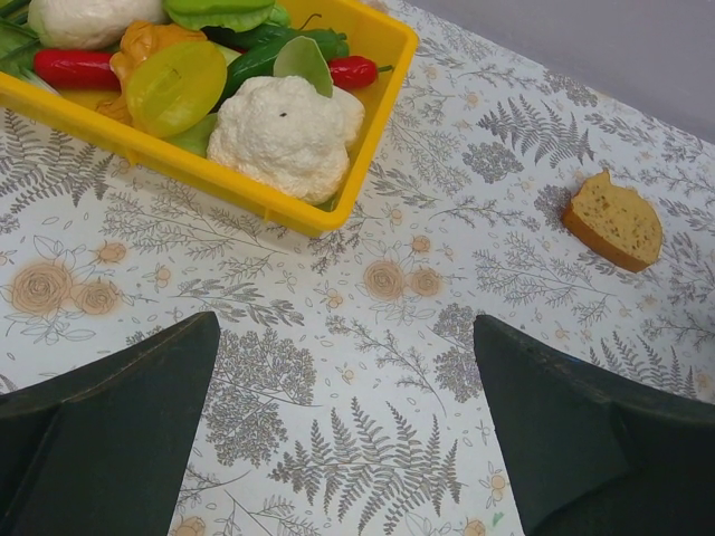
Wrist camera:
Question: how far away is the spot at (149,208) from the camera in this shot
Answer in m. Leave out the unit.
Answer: 0.375

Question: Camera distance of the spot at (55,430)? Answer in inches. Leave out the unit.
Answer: 2.7

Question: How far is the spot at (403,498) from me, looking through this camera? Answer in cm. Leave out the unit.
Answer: 34.5

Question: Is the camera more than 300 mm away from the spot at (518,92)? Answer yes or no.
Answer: Yes

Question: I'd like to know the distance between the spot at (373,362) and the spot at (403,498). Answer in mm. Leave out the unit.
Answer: 109

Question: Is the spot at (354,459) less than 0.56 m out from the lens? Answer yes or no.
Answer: Yes

